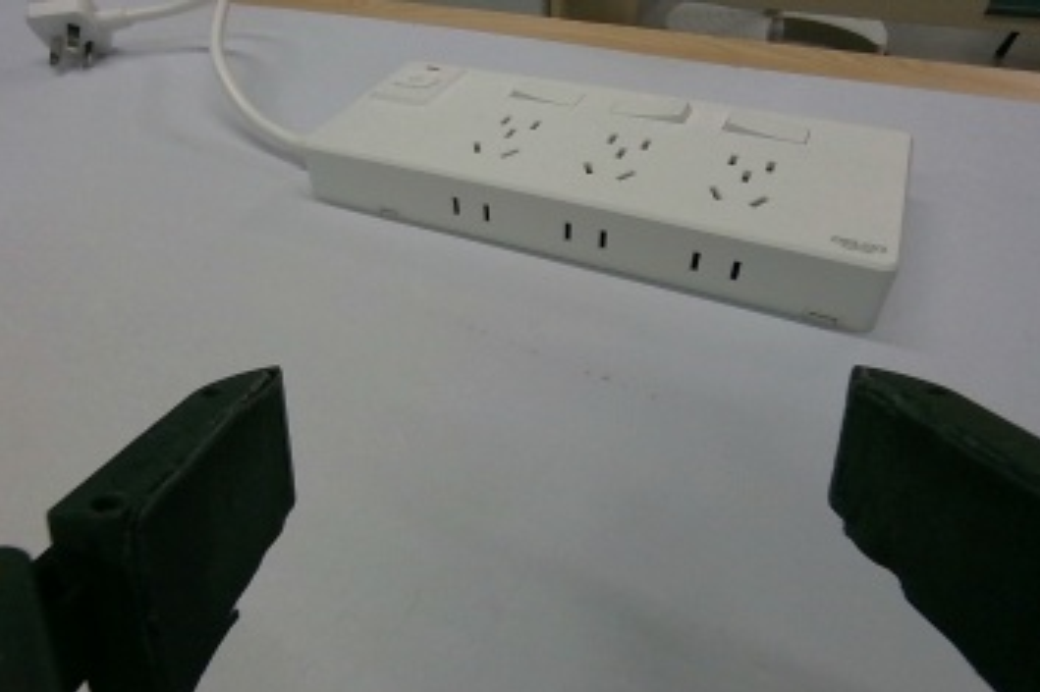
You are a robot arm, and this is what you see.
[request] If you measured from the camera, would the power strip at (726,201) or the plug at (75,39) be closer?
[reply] the power strip
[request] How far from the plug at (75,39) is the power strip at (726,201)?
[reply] 397 mm
